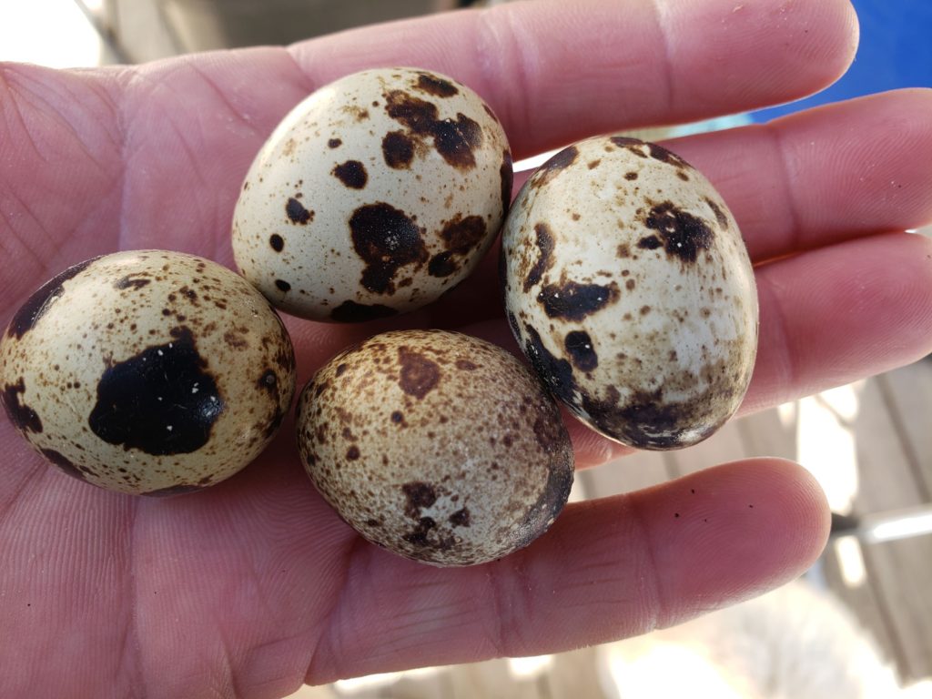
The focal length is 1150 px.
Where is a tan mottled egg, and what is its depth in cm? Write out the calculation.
Location: (633, 293)
Opposite edges: (574, 145), (692, 443)
Size in pixels = √((692 - 574)² + (443 - 145)²) = 321 px
True size ≈ 3.3 cm
Distance from the camera = focal length · true size / size in pixels = 1150 · 3.3 / 321 = 11.8 cm
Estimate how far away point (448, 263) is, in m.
0.128
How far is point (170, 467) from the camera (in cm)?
12.0
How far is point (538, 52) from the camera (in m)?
0.154
